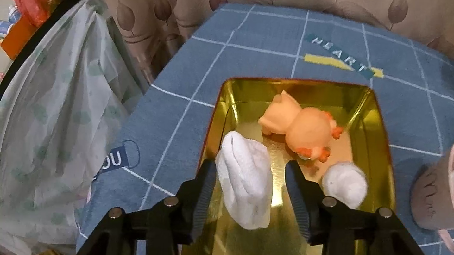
Q1. In terms of depth, which comes first from the camera: the white folded sock at (x=245, y=178) or the gold metal tray at (x=385, y=147)? Answer in a sentence.
A1. Of the white folded sock at (x=245, y=178) and the gold metal tray at (x=385, y=147), the lower depth value goes to the white folded sock.

Q2. Please tell me whether the orange soft toy at (x=301, y=129) or the white fluffy ball at (x=345, y=185) is farther from the camera. Answer in a sentence.
A2. Between the orange soft toy at (x=301, y=129) and the white fluffy ball at (x=345, y=185), the more distant from the lens is the orange soft toy.

Q3. Measure the width of the white folded sock at (x=245, y=178) from the image. Answer in a sentence.
A3. A gripper closing on the white folded sock at (x=245, y=178) needs an opening of about 0.038 m.

Q4. The white folded sock at (x=245, y=178) to the gold metal tray at (x=385, y=147), how far? Answer in a sentence.
A4. The distance separating the white folded sock at (x=245, y=178) and the gold metal tray at (x=385, y=147) is roughly 0.138 m.

